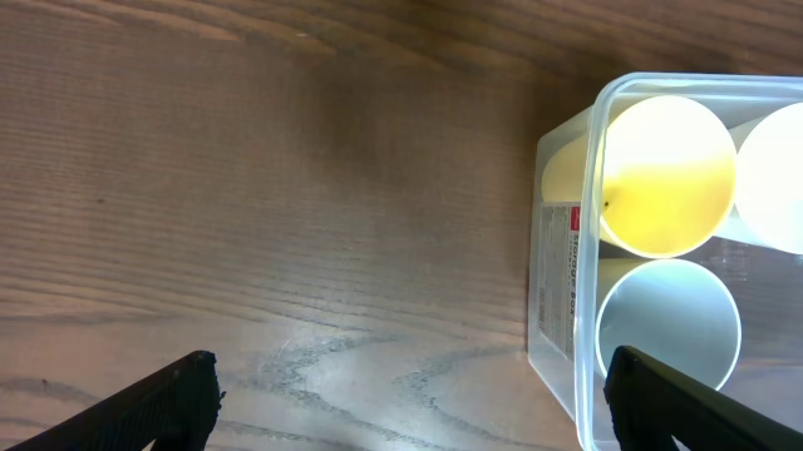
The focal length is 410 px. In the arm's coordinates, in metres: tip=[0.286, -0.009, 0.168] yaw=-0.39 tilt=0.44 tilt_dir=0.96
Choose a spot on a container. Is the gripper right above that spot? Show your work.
Container: pixel (759, 271)
Spot straight below the gripper: (376, 270)
Error right in the image ~ 0.282 m
Error up in the image ~ -0.001 m
Image right, in the arm's axes = (cos(yaw), sin(yaw)) = (cos(-0.39), sin(-0.39)) = (0.925, -0.380)
Image up, in the arm's axes = (-sin(yaw), cos(yaw)) = (0.380, 0.925)
Move = error right * image right + error up * image up = 0.282 * (0.925, -0.380) + (-0.001) * (0.380, 0.925) = (0.260, -0.108) m
Goal = tip + move = (0.286, -0.009) + (0.260, -0.108) = (0.546, -0.117) m
Length of the move = sqrt(0.260**2 + (-0.108)**2) = 0.282 m
Lined up (within 0.02 m)? 0.282 >= 0.02, so no
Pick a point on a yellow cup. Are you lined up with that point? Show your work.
Yellow cup: pixel (670, 149)
Spot straight below the gripper: (376, 270)
Error right in the image ~ 0.160 m
Error up in the image ~ 0.074 m
Image right, in the arm's axes = (cos(yaw), sin(yaw)) = (cos(-0.39), sin(-0.39)) = (0.925, -0.380)
Image up, in the arm's axes = (-sin(yaw), cos(yaw)) = (0.380, 0.925)
Move = error right * image right + error up * image up = 0.160 * (0.925, -0.380) + 0.074 * (0.380, 0.925) = (0.176, 0.008) m
Goal = tip + move = (0.286, -0.009) + (0.176, 0.008) = (0.462, -0.001) m
Length of the move = sqrt(0.176**2 + 0.008**2) = 0.176 m
Lined up (within 0.02 m)? 0.176 >= 0.02, so no
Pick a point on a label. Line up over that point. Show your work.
Label: pixel (558, 231)
Spot straight below the gripper: (376, 270)
Error right in the image ~ 0.104 m
Error up in the image ~ 0.029 m
Image right, in the arm's axes = (cos(yaw), sin(yaw)) = (cos(-0.39), sin(-0.39)) = (0.925, -0.380)
Image up, in the arm's axes = (-sin(yaw), cos(yaw)) = (0.380, 0.925)
Move = error right * image right + error up * image up = 0.104 * (0.925, -0.380) + 0.029 * (0.380, 0.925) = (0.107, -0.013) m
Goal = tip + move = (0.286, -0.009) + (0.107, -0.013) = (0.393, -0.022) m
Length of the move = sqrt(0.107**2 + (-0.013)**2) = 0.108 m
Lined up before moving (within 0.02 m)? 0.108 >= 0.02, so no
